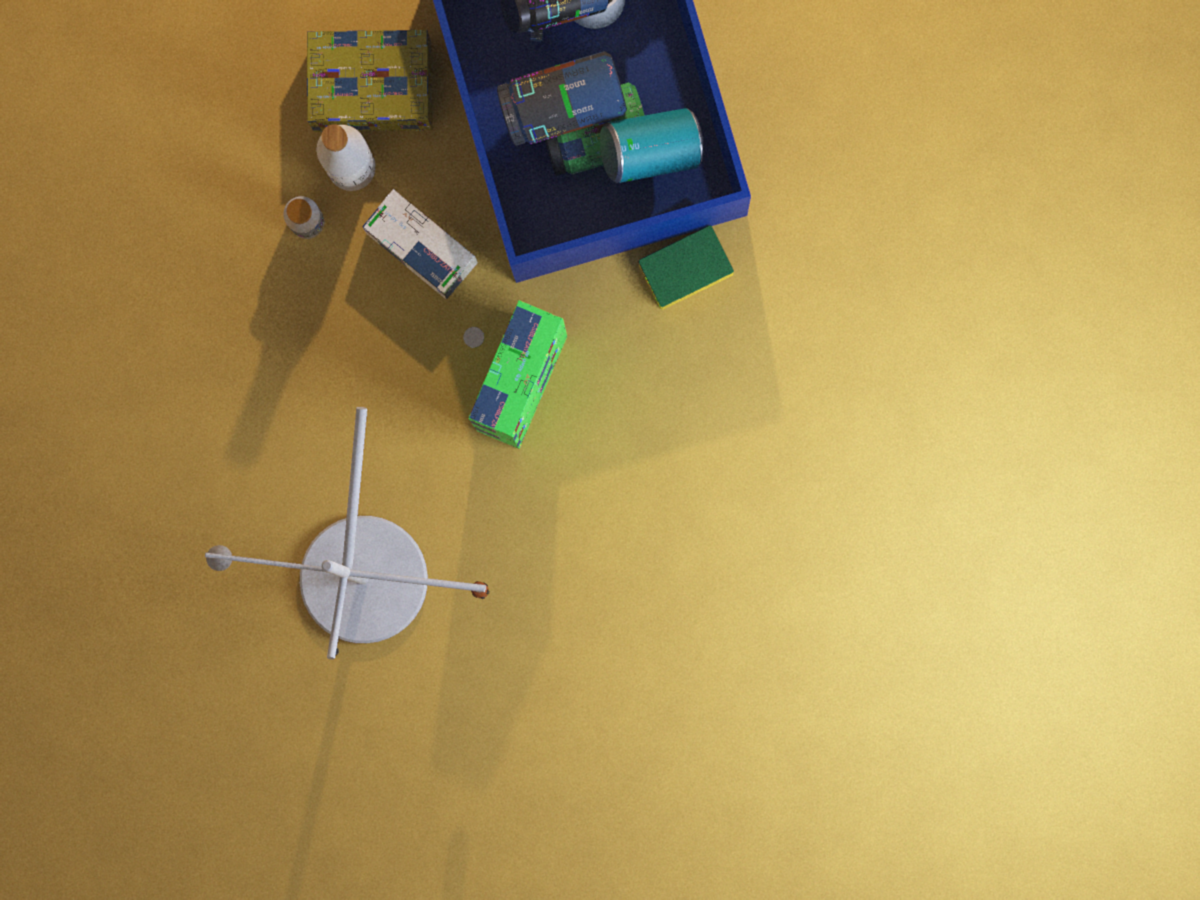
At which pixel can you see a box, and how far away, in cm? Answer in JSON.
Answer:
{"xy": [518, 374], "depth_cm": 400.2}

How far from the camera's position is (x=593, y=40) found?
13.887 ft

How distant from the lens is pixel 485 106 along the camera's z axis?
13.875 ft

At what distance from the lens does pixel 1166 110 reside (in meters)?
4.22

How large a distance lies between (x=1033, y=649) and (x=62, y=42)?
142.9 cm

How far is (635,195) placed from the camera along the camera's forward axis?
4218 millimetres

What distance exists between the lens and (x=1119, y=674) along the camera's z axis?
4169 millimetres

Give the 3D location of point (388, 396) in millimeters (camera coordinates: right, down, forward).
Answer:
(-263, -67, 4208)

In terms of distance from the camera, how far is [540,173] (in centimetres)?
422.2

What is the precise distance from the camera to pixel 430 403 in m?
4.21

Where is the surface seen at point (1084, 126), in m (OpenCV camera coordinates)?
(0.604, -0.403, 4.218)

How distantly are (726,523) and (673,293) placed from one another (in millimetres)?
292

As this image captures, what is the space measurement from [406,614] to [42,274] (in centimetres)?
62.5

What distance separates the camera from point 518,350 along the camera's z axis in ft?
13.14

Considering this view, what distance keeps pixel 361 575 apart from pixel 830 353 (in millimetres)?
681
